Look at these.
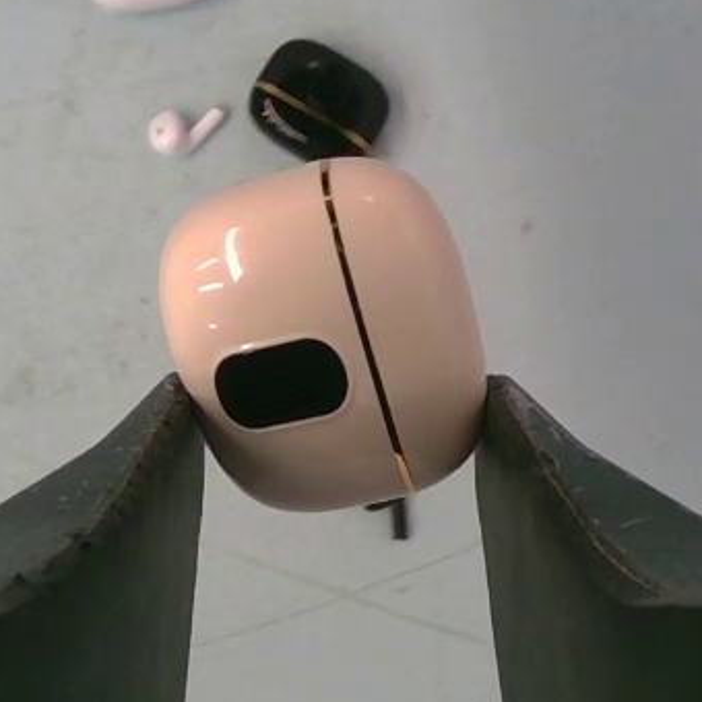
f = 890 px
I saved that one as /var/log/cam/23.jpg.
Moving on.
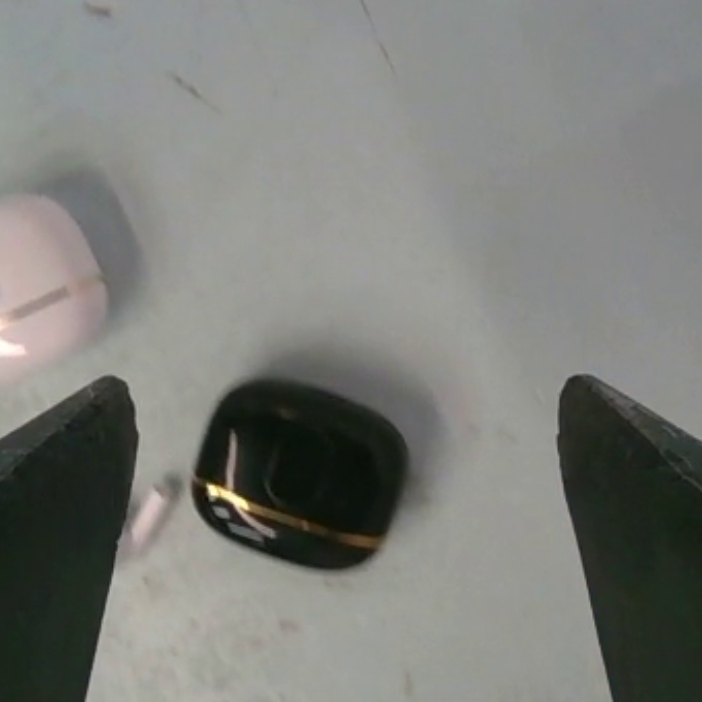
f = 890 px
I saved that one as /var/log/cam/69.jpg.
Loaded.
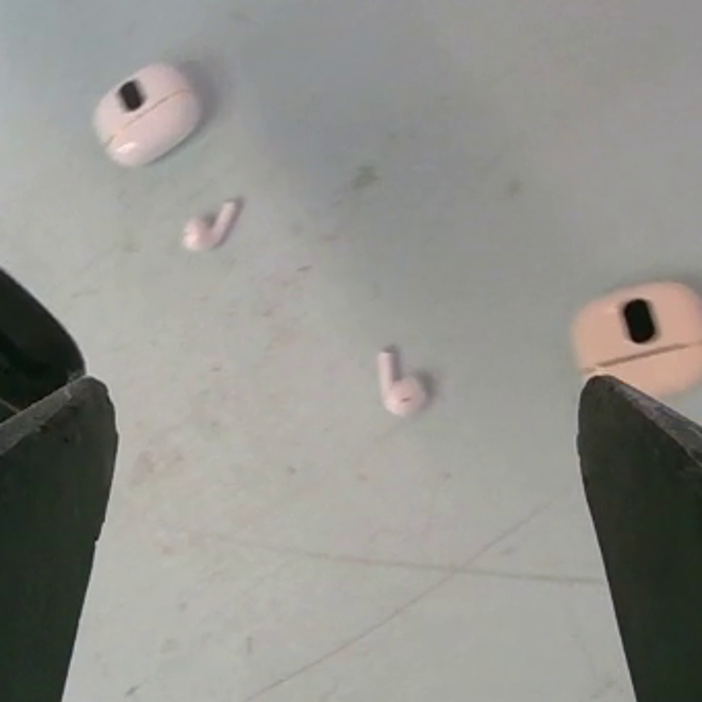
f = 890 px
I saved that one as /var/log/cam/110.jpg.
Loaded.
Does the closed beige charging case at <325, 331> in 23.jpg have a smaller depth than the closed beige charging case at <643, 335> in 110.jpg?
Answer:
yes
